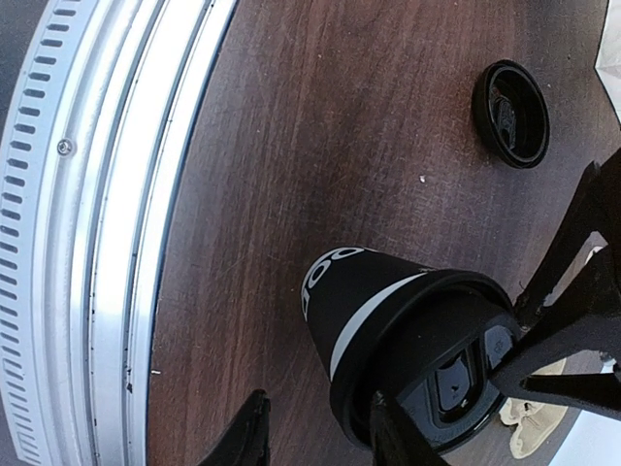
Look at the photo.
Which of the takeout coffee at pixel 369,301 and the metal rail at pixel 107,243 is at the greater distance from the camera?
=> The metal rail is more distant.
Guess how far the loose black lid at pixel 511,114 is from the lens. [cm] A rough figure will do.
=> Maybe 23 centimeters.
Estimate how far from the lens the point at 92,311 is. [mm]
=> Somewhere near 174 millimeters.
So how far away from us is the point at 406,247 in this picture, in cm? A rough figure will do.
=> It's about 23 centimeters away.
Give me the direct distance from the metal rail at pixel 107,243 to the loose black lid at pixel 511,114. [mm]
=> About 317 millimeters.
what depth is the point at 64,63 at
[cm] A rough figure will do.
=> Its depth is about 14 centimeters.
